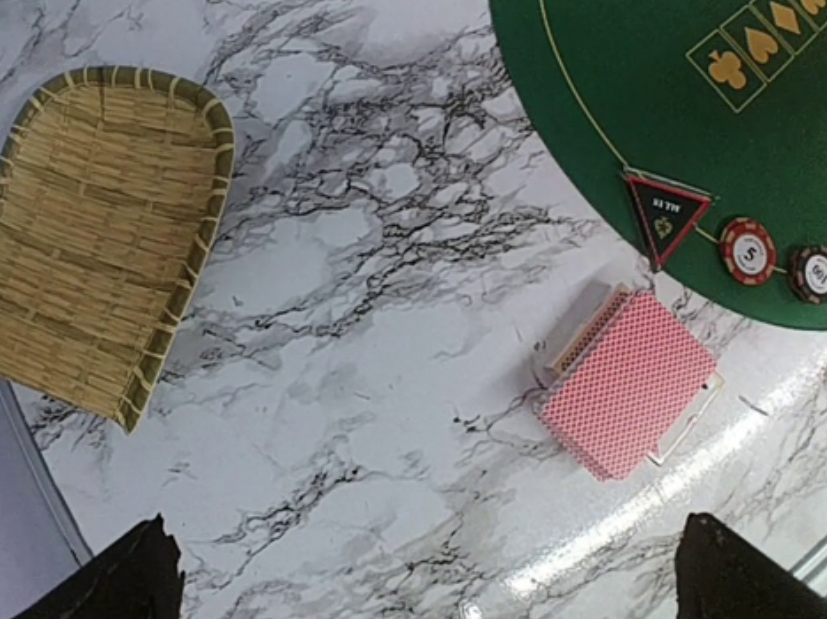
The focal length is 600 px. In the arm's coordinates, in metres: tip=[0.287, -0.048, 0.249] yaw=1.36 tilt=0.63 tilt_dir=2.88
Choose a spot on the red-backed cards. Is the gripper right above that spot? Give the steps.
Red-backed cards: at (627, 381)
Going straight down, the gripper lands at: (410, 429)
Offset right in the picture ≈ 0.117 m
Offset up in the picture ≈ 0.024 m
Picture right, in the arm's axes = (cos(yaw), sin(yaw)) = (cos(1.36), sin(1.36)) = (0.209, 0.978)
Picture up, in the arm's axes = (-sin(yaw), cos(yaw)) = (-0.978, 0.209)
Move = offset right · picture right + offset up · picture up = 0.117 · (0.209, 0.978) + 0.024 · (-0.978, 0.209) = (0.001, 0.119) m
New position = tip + move = (0.287, -0.048) + (0.001, 0.119) = (0.288, 0.071) m
Distance to move = √(0.001² + 0.119²) = 0.119 m
Lined up (within 0.02 m)? 0.119 ≥ 0.02, so no
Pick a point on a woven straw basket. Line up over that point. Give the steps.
Woven straw basket: at (100, 239)
Going straight down, the gripper lands at: (410, 429)
Offset right in the picture ≈ -0.196 m
Offset up in the picture ≈ 0.112 m
Picture right, in the arm's axes = (cos(yaw), sin(yaw)) = (cos(1.36), sin(1.36)) = (0.209, 0.978)
Picture up, in the arm's axes = (-sin(yaw), cos(yaw)) = (-0.978, 0.209)
Move = offset right · picture right + offset up · picture up = -0.196 · (0.209, 0.978) + 0.112 · (-0.978, 0.209) = (-0.150, -0.168) m
New position = tip + move = (0.287, -0.048) + (-0.150, -0.168) = (0.137, -0.216) m
Distance to move = √((-0.150)² + (-0.168)²) = 0.225 m
Lined up to begin with (within 0.02 m)? 0.225 ≥ 0.02, so no
